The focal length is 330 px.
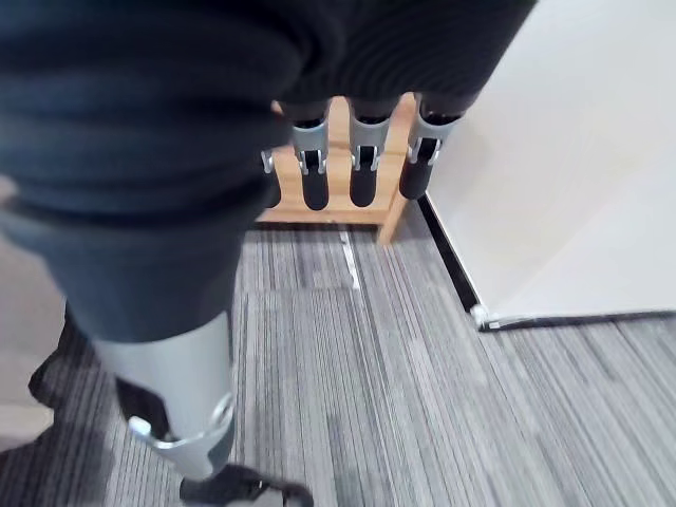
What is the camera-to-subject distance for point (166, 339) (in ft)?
0.218

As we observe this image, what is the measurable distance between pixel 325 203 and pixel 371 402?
1.648ft

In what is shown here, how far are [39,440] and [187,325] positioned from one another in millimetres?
591

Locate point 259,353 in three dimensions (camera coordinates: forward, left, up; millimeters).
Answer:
(617, 117, -156)

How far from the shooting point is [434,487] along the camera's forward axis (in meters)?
0.524

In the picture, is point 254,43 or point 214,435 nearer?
point 254,43

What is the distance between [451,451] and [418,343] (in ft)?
0.643

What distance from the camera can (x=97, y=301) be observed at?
6.0cm

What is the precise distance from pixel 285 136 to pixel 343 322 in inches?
25.03

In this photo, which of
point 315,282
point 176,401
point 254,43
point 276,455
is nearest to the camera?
point 254,43

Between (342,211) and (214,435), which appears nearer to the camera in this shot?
(214,435)

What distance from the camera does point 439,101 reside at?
3.54 inches

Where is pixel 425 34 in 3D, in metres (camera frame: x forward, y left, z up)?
(0.060, -0.018, 0.042)

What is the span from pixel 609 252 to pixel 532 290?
0.154 meters

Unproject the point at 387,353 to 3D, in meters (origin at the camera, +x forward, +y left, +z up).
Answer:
(0.659, -0.128, -0.166)

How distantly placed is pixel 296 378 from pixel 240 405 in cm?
10.4

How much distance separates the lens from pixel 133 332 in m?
0.064

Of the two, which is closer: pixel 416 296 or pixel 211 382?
pixel 211 382

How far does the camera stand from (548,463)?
57.0 cm

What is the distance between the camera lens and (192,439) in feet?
0.289

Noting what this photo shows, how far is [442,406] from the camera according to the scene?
608 mm

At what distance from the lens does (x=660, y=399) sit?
2.255 ft

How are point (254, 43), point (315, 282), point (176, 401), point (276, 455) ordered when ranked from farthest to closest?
point (315, 282)
point (276, 455)
point (176, 401)
point (254, 43)
